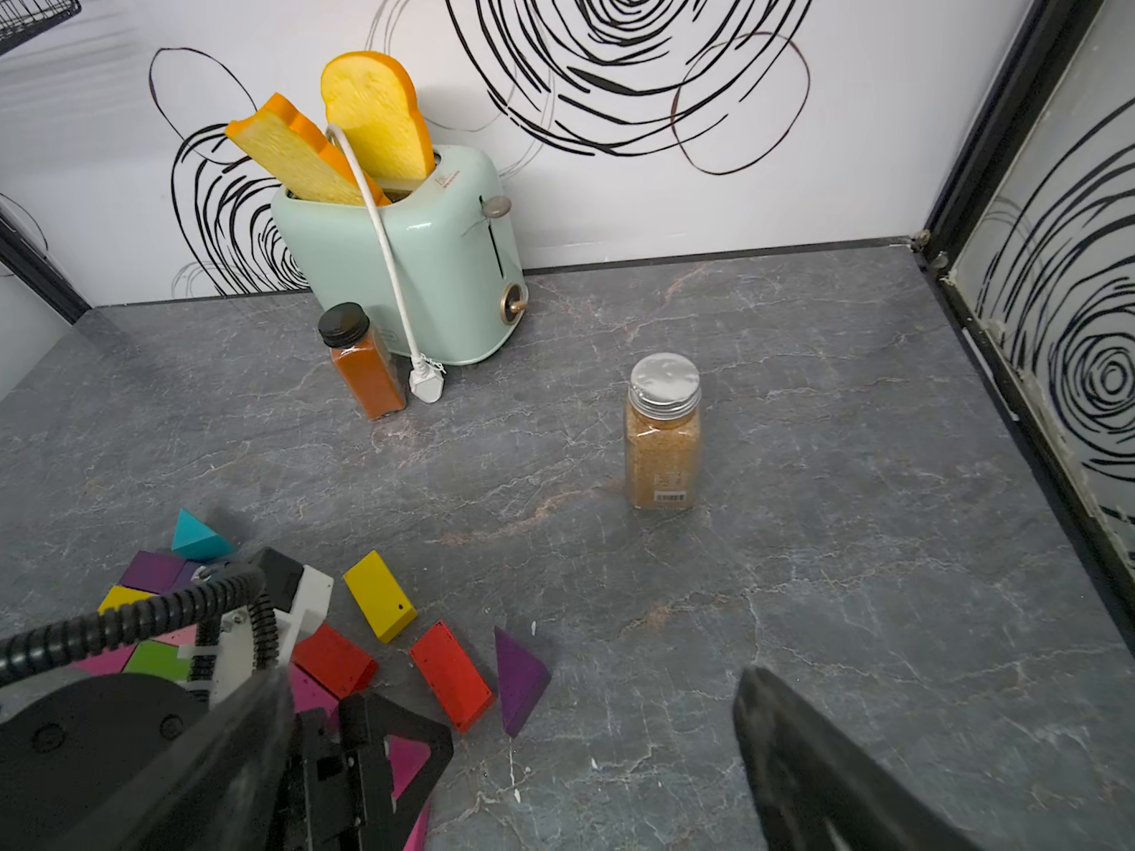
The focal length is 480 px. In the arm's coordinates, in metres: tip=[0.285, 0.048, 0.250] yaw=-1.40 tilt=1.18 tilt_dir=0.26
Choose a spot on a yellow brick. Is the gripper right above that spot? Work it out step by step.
Yellow brick: at (381, 598)
Where the gripper would land: (606, 806)
Gap right in the image ≈ -0.152 m
Gap up in the image ≈ 0.117 m
Image right, in the arm's axes = (cos(yaw), sin(yaw)) = (cos(-1.40), sin(-1.40)) = (0.170, -0.985)
Image up, in the arm's axes = (-sin(yaw), cos(yaw)) = (0.985, 0.170)
Move = gap right × image right + gap up × image up = -0.152 × (0.170, -0.985) + 0.117 × (0.985, 0.170) = (0.089, 0.170) m
Goal = tip + move = (0.285, 0.048) + (0.089, 0.170) = (0.374, 0.218) m
Length of the move = √(0.089² + 0.170²) = 0.192 m
Lined up (within 0.02 m)? 0.192 ≥ 0.02, so no
